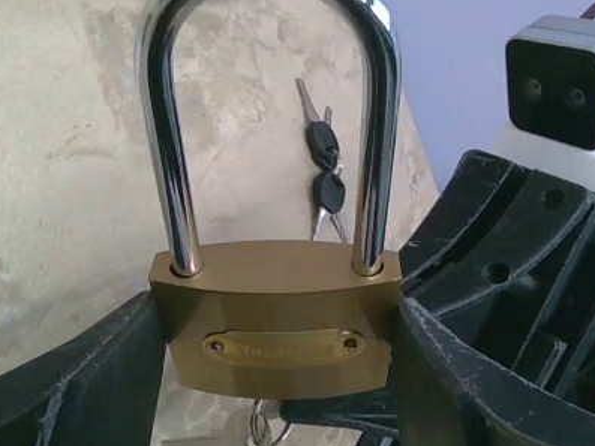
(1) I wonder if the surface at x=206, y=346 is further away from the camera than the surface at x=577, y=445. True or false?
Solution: true
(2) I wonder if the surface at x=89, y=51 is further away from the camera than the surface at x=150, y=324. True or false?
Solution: true
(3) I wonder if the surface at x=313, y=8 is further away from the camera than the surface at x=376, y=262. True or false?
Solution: true
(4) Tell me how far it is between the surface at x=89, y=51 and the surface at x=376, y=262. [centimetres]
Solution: 20.3 cm
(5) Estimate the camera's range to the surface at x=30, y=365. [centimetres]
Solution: 10.0 cm
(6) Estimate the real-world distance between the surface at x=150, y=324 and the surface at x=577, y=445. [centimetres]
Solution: 9.9 cm
